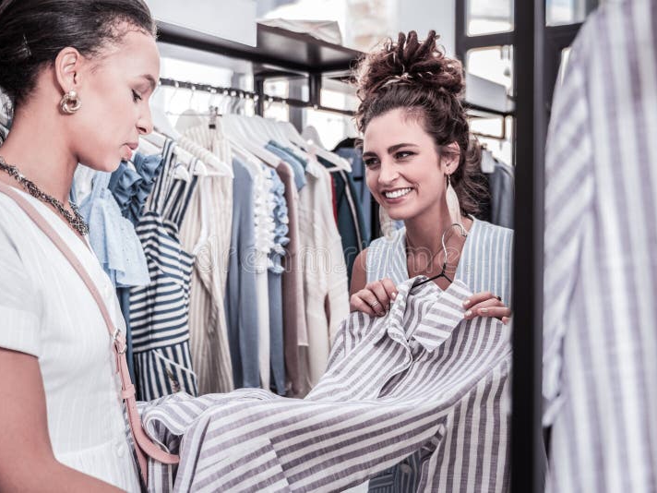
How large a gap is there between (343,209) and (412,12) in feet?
6.10

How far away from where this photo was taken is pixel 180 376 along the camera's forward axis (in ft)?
7.33

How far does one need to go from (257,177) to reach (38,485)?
6.01 feet

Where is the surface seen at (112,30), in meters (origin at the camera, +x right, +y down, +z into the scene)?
(-0.31, -0.31, 1.04)

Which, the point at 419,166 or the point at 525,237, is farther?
the point at 419,166

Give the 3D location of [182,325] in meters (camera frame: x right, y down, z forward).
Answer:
(-0.45, 0.24, 2.25)

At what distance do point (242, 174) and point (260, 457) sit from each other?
164cm

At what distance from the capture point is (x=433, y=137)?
6.39 ft

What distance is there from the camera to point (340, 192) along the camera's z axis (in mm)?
3000

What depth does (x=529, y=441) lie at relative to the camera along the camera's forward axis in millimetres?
549

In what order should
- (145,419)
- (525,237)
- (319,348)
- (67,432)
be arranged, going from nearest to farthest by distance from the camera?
(525,237) → (67,432) → (145,419) → (319,348)

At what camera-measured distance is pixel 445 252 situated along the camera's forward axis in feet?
6.13

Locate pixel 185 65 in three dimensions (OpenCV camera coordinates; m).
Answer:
(-0.74, -0.94, 3.78)

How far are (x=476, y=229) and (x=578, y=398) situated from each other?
1289 mm

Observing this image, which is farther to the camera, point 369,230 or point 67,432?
point 369,230

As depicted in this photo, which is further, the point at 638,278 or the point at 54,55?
the point at 54,55

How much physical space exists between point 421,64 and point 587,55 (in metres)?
1.39

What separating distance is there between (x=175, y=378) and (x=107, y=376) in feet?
4.11

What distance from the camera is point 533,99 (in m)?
0.55

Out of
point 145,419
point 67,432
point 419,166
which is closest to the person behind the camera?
point 67,432

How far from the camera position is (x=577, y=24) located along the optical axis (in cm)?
97

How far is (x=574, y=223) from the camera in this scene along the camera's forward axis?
1.93ft

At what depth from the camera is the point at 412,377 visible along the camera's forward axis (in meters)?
1.26
